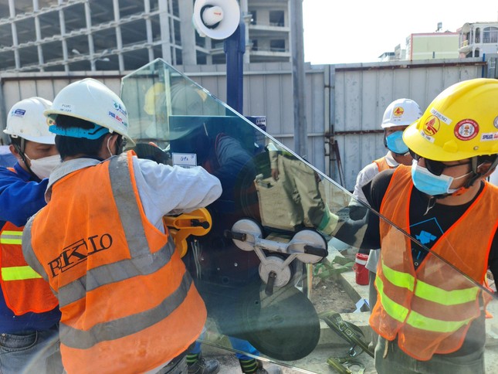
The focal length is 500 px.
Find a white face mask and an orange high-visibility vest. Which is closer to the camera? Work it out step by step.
White face mask: pixel (44, 165), depth ≈ 180.6 cm
Orange high-visibility vest: pixel (435, 281), depth ≈ 137.6 cm
Depths: 137.6 < 180.6
Closer: orange high-visibility vest
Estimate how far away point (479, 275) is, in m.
1.434
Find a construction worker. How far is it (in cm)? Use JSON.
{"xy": [388, 161], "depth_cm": 252.7}
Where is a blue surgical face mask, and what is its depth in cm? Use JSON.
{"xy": [431, 181], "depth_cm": 146.3}
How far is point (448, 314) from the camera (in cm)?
137.1
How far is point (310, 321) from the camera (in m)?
1.542
